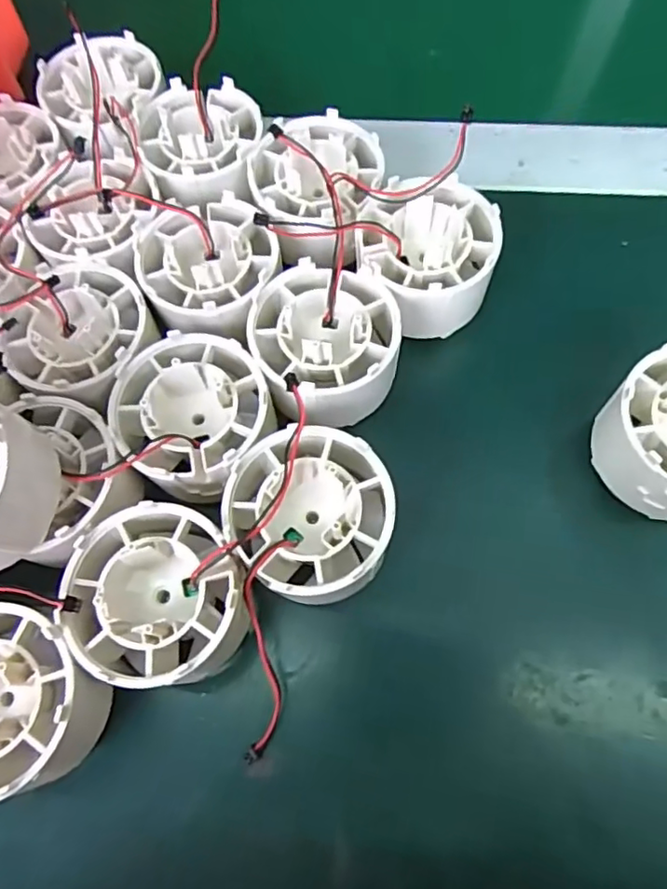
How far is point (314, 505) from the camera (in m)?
0.18
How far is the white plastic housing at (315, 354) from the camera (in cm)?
21.6
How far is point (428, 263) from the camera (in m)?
0.21
